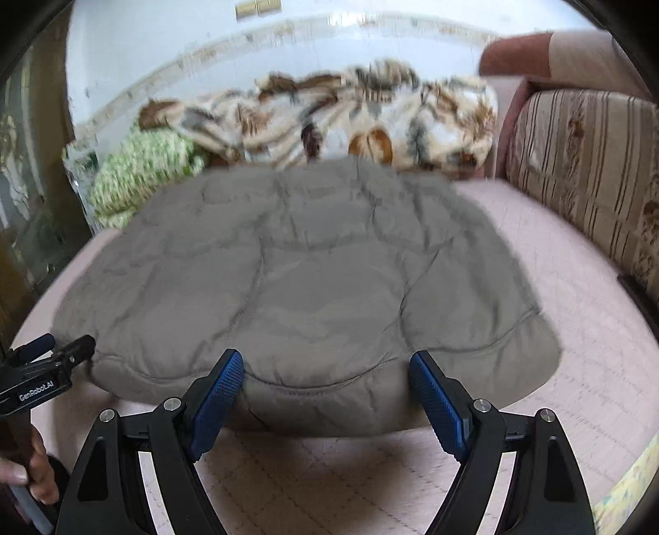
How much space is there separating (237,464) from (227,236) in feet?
0.568

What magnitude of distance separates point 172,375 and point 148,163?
66.8 centimetres

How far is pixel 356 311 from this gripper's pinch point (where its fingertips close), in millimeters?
28

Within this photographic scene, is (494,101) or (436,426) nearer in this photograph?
(436,426)

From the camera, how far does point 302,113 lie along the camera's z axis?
0.536m

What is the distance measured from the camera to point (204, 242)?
0.185 metres

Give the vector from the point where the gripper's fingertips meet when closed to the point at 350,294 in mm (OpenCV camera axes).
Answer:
(13, -31, 18)

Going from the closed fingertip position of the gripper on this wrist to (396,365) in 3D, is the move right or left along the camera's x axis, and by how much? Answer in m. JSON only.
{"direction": "right", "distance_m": 0.035}

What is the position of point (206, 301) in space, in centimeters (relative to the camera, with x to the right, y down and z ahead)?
(-7.5, 1.1, 14.7)

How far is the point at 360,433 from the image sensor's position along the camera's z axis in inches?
4.75

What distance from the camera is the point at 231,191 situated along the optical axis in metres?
0.255

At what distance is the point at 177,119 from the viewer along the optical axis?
19.76 inches

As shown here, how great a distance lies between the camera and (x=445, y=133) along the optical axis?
50.8 cm

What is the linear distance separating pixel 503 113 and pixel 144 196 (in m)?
1.069

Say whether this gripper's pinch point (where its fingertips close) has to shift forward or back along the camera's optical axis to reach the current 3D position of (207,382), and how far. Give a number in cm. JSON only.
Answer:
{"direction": "back", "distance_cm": 4.5}

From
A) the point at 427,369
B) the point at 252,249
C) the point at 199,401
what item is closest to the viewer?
the point at 199,401

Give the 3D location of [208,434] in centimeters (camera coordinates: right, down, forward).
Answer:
(-4.0, 5.1, 6.8)

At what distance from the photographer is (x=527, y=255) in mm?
280

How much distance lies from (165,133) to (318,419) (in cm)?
77.0

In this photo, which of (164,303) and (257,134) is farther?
(257,134)

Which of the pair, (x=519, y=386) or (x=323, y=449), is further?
(x=323, y=449)

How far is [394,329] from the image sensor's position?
135 millimetres

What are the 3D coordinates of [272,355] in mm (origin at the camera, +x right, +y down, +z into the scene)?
(-28, 38, 127)

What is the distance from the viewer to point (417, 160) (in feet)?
1.695

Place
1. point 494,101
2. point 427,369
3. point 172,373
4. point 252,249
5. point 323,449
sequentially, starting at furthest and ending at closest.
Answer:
point 494,101, point 252,249, point 323,449, point 172,373, point 427,369

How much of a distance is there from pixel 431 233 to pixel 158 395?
240 millimetres

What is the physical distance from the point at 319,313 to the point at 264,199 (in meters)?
0.149
